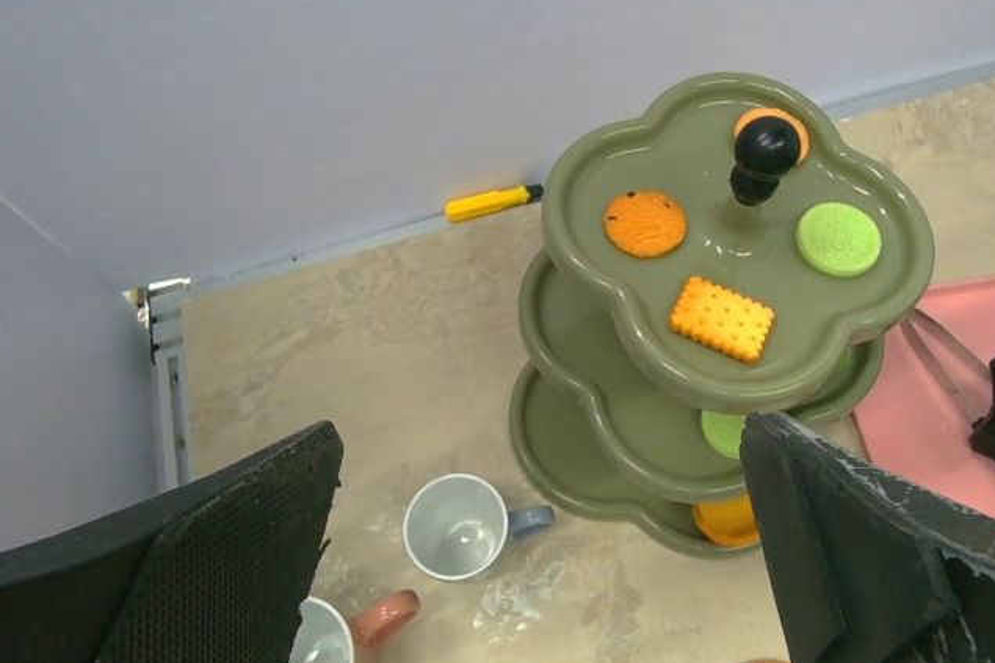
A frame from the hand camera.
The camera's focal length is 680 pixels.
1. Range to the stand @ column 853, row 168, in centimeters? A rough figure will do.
Approx. 37 centimeters.
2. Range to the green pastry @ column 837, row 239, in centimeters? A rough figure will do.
Approx. 35 centimeters.
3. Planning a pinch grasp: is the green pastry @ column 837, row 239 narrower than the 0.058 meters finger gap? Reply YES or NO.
YES.
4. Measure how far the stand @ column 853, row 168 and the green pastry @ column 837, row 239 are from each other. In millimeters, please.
Approx. 49 millimeters.
